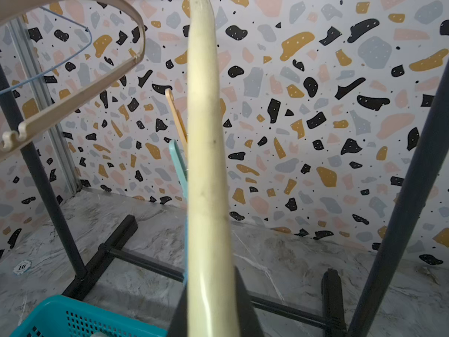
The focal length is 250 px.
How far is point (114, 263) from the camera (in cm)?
65.8
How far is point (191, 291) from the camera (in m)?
0.067
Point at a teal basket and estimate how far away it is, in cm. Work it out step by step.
Location: (62, 321)
Edges: (16, 328), (158, 328)
Span in pixels = 158 - 16 = 142 px
True span ≈ 25.3 cm
Distance from the camera = focal length * true span / span in pixels = 250 * 25.3 / 142 = 44.5 cm
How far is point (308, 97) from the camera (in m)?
0.537
